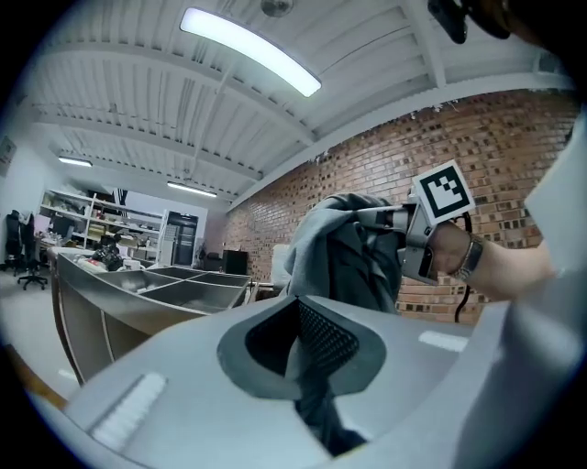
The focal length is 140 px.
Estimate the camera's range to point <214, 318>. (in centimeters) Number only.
6.6
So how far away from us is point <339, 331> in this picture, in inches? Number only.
2.5
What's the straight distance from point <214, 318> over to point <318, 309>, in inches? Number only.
2.6
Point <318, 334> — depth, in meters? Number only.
0.078
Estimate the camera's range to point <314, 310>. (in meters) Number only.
0.084
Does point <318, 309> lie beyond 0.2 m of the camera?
no
